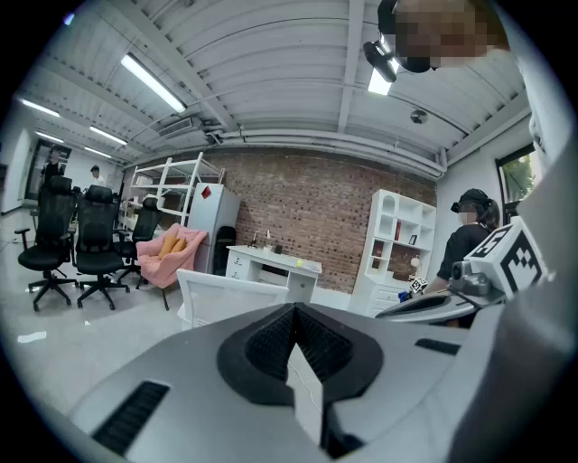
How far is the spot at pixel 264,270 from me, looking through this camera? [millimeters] 2031
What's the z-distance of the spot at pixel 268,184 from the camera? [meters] 2.223
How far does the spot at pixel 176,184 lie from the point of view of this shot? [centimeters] 268.5
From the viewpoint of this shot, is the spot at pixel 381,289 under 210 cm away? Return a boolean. True
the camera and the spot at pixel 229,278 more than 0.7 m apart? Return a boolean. False
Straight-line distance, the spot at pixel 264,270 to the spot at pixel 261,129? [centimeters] 225.2
